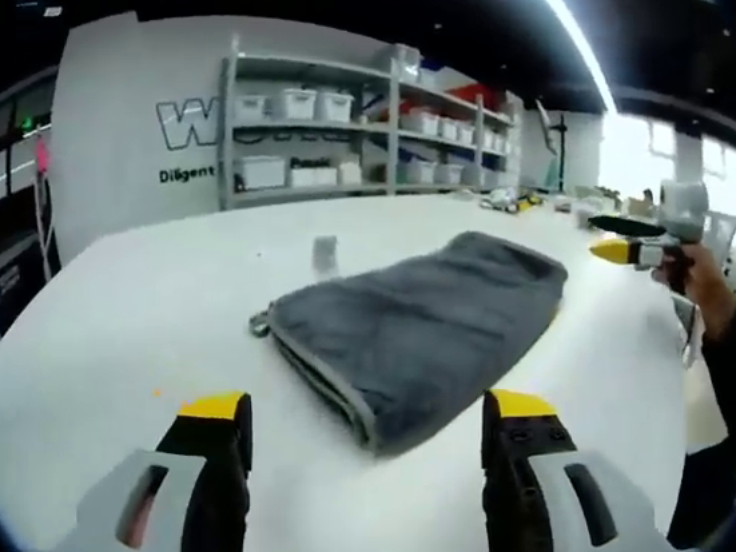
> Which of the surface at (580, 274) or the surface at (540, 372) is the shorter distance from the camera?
the surface at (540, 372)
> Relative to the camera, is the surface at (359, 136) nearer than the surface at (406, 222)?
no
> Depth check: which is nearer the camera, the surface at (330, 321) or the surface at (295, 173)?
the surface at (330, 321)
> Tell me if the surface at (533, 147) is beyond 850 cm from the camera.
no
